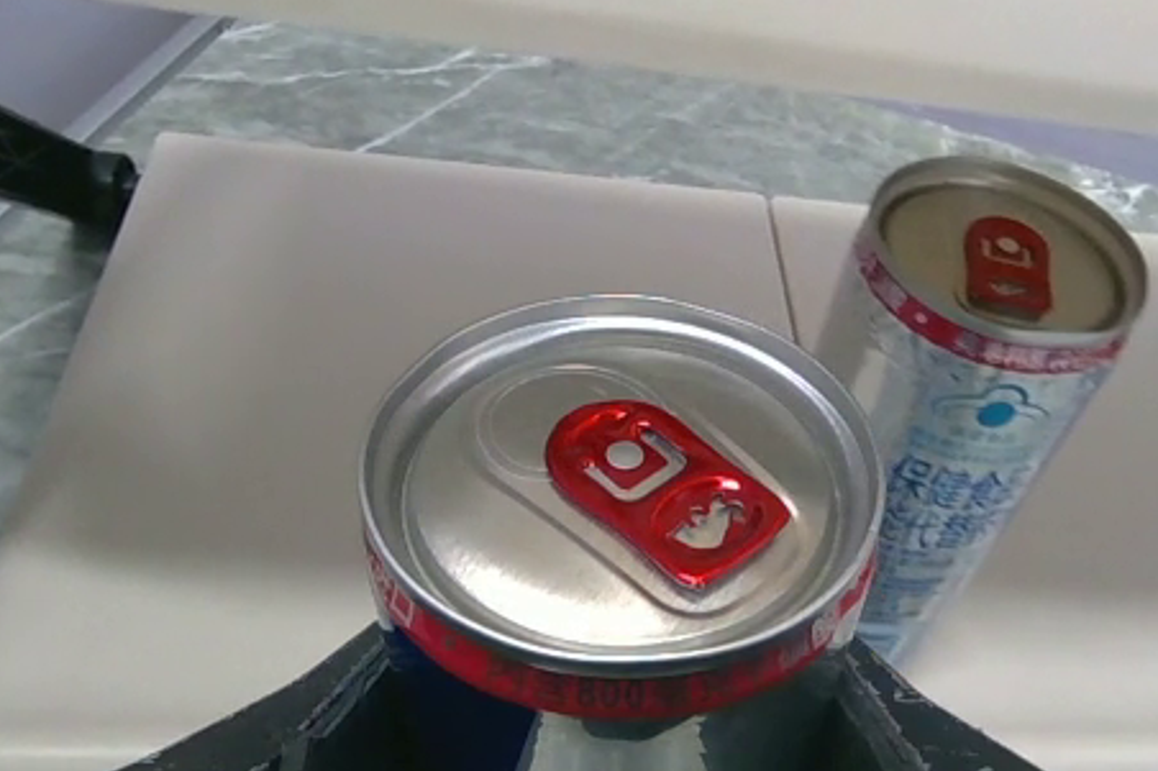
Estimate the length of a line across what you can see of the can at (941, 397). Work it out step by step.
Actual span ~ 4.8 cm
Opposite edges: (829, 323), (1042, 465)
Apparent span = sqrt((1042 - 829)**2 + (465 - 323)**2) = 256 px
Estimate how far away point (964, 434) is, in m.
0.180
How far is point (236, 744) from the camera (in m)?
0.092
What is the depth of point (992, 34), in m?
0.098
